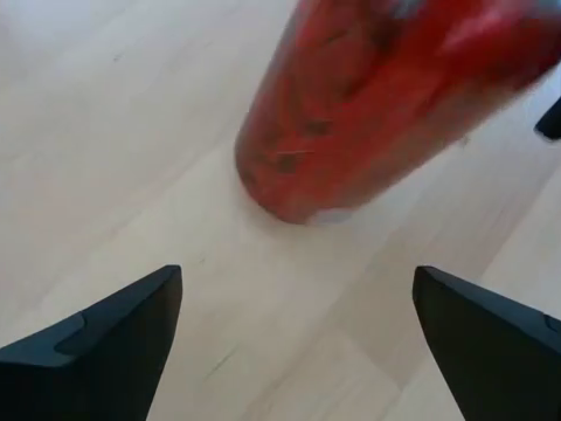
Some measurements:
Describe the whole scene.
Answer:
Two dark gripper fingers reach in from the bottom corners over a pale, wood-look surface. A shiny red cylindrical object, probably a can, stands beyond them and is cut off by the top of the picture. A small part of something dark also shows at the right edge, and the image is somewhat blurry.
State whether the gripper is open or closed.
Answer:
Open.
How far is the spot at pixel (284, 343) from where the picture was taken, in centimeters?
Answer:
17.2 cm
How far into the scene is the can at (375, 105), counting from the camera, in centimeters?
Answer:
9.8 cm
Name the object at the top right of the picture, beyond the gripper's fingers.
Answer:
A shiny red cylindrical object, likely a can.
